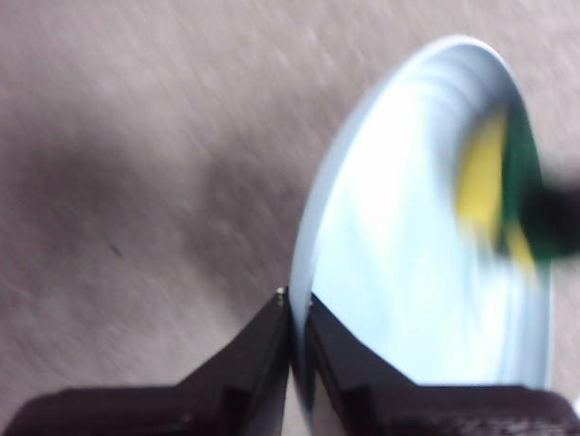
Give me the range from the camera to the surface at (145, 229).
24.7 centimeters

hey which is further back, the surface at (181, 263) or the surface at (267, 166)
the surface at (267, 166)

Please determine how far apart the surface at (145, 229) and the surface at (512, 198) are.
20.0 centimeters

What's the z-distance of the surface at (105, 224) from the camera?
24.2 centimeters

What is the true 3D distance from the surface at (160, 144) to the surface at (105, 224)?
5.8 centimeters

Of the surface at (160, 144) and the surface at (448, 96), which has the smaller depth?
the surface at (448, 96)

